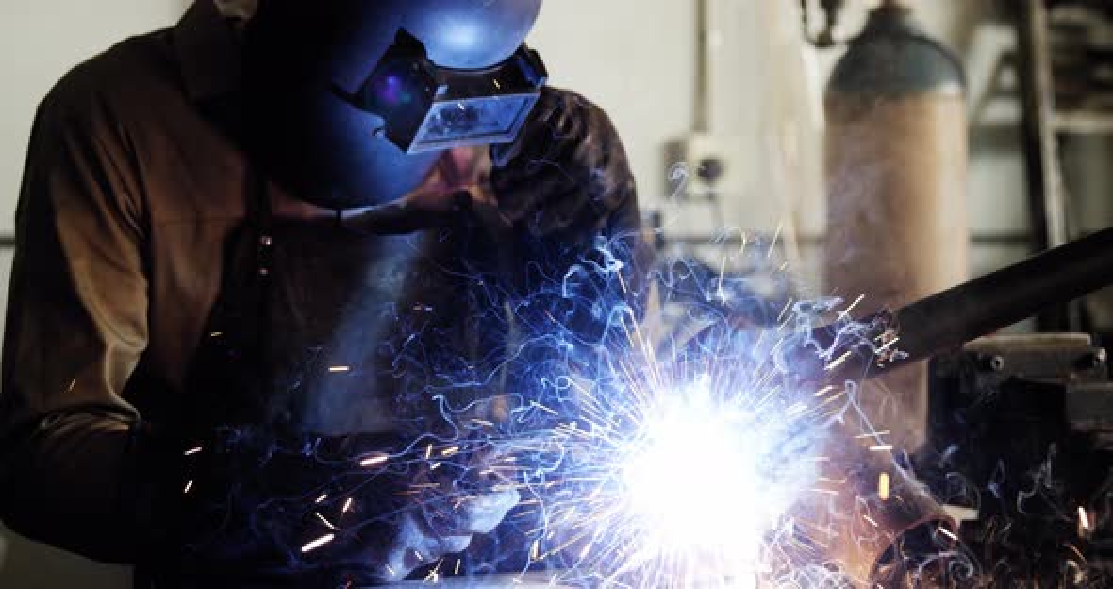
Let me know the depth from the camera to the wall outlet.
3.36 meters
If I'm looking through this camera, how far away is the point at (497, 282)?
2.42 meters
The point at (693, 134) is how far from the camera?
3.33 meters
